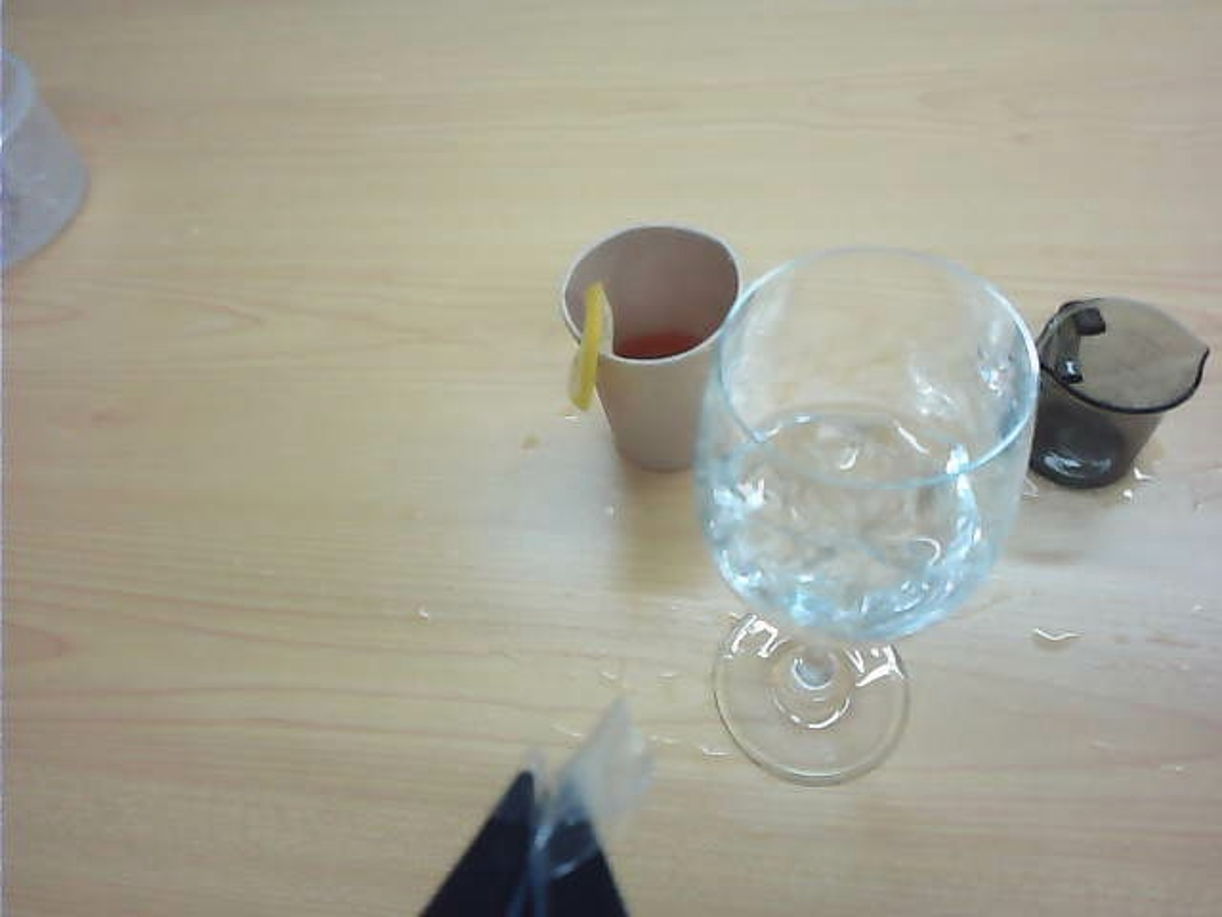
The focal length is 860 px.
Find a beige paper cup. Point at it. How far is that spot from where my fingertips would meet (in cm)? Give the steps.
Where the fingertips would meet: pixel (542, 808), depth ≈ 9.5 cm
Beige paper cup: pixel (669, 277), depth ≈ 37.8 cm
Forward = object depth − fingertip depth = 37.8 − 9.5 = 28.3 cm
Right of the fingertips ≈ 2.8 cm
Down from the fingertips ≈ -11.8 cm
Straight-line distance = √(forward² + right² + down²) = √(28.3² + 2.8² + (-11.8)²) = 30.8 cm
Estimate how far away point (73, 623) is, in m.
0.395
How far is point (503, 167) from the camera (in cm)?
54.5
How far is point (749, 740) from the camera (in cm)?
33.3
